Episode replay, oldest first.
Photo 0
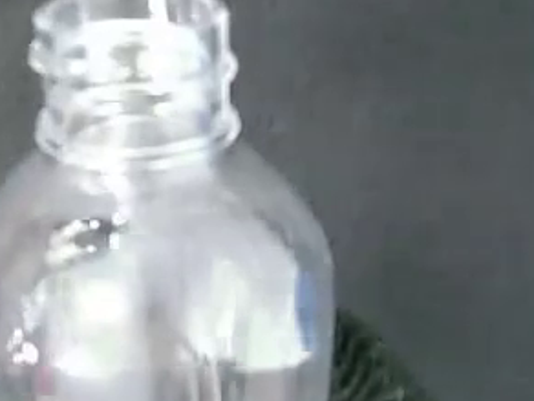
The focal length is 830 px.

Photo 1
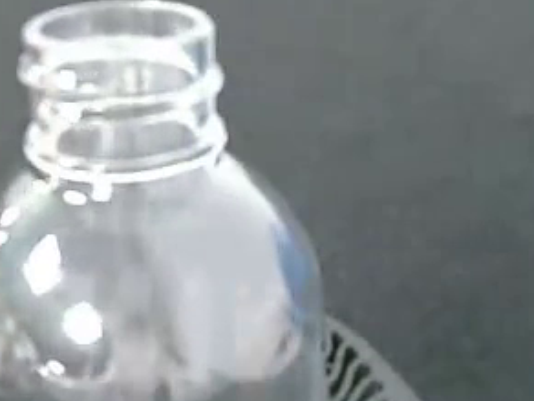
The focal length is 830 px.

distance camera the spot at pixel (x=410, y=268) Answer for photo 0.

Roughly 21.3 centimeters from the viewpoint.

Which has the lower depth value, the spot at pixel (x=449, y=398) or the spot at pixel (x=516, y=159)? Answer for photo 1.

The spot at pixel (x=449, y=398) sits closer.

